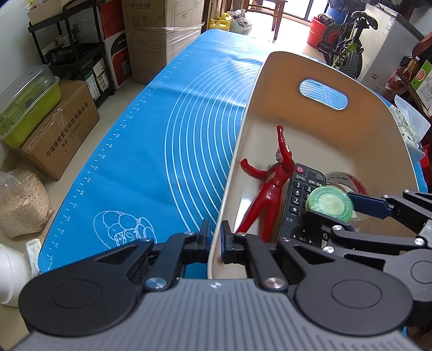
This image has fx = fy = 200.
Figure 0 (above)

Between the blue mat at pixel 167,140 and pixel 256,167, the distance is 13 centimetres.
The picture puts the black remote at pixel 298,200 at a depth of 20 centimetres.
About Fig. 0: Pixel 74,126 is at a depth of 71 centimetres.
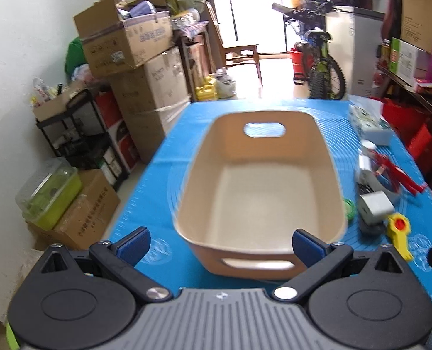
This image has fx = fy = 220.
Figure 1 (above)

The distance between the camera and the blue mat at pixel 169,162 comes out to 55 centimetres.
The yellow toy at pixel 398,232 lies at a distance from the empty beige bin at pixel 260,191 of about 27 centimetres.
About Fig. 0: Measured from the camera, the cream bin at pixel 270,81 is 25 centimetres away.
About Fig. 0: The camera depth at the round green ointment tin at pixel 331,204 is 17 centimetres.
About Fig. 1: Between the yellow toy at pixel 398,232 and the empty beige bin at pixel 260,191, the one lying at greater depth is the empty beige bin.
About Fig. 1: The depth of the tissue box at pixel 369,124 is 44 centimetres.
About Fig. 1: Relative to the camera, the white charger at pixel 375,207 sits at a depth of 28 centimetres.
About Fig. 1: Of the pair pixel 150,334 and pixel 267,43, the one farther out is pixel 267,43.
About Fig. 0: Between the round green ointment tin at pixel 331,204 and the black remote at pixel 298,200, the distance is 4 centimetres.
